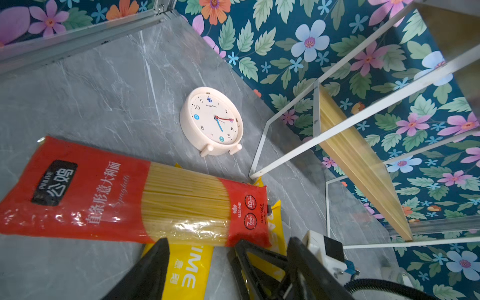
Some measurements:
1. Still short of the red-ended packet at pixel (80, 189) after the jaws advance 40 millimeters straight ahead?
Yes.
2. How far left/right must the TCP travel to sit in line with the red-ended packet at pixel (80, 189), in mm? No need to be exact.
142 millimeters left.
